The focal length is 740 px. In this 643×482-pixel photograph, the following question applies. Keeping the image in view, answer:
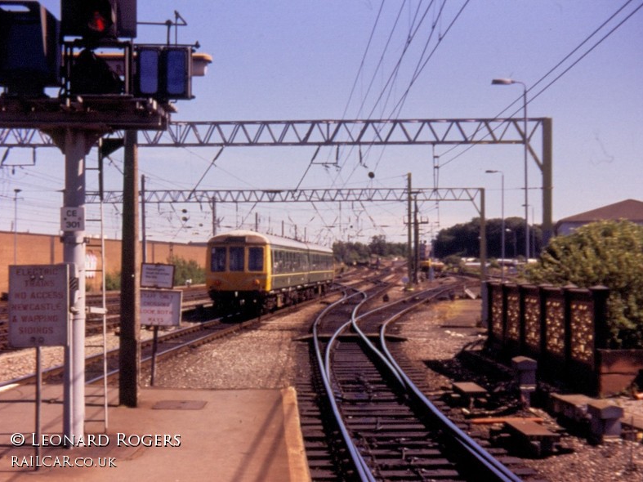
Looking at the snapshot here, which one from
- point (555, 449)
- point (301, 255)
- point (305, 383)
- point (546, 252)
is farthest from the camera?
point (301, 255)

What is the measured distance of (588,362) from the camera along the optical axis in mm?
11635

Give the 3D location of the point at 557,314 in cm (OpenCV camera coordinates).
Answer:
(417, 131, 1315)

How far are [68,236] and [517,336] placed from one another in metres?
10.4

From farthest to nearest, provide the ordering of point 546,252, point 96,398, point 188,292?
point 188,292
point 546,252
point 96,398

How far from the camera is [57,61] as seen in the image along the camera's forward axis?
23.6 ft

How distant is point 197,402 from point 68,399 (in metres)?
2.76

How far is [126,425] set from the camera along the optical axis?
8.55 metres

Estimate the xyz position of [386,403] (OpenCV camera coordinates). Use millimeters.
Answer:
(962, 2429, 11086)

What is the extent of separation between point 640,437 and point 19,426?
23.6 feet

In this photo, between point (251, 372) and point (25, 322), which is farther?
point (251, 372)

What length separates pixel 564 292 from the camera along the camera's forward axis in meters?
12.7

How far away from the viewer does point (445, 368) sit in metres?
14.8

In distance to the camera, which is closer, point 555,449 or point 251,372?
point 555,449

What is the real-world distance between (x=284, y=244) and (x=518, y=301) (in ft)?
53.8

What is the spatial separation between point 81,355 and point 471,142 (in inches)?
620

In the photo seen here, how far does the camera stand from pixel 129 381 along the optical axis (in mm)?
9585

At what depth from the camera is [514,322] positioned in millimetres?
15698

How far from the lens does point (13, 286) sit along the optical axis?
269 inches

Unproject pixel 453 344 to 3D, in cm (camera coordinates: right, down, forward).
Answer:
(337, 265, 1905)

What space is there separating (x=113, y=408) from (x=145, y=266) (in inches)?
102

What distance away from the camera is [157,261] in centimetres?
5565
